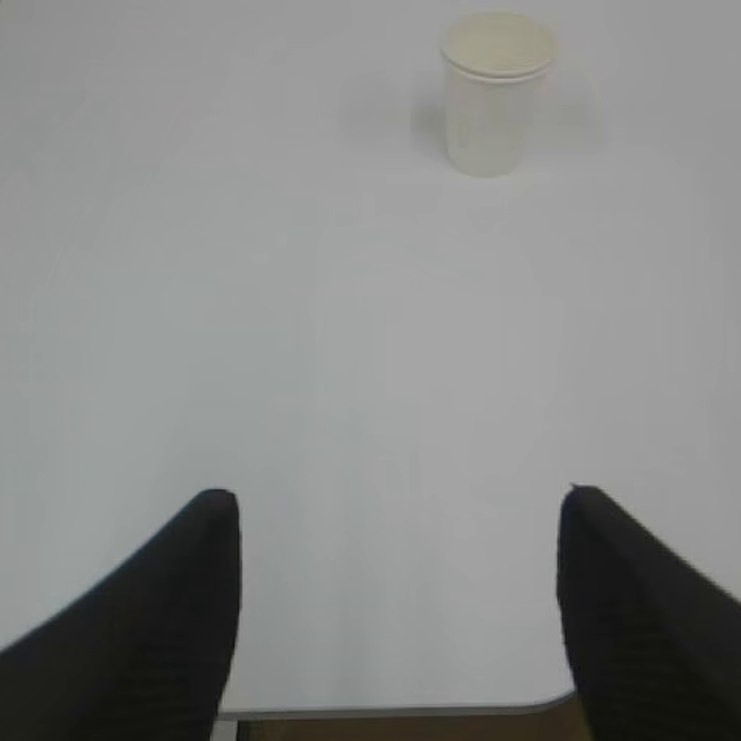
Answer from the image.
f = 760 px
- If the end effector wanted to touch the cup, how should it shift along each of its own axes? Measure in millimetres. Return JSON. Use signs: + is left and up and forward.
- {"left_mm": -70, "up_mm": 72, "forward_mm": 438}
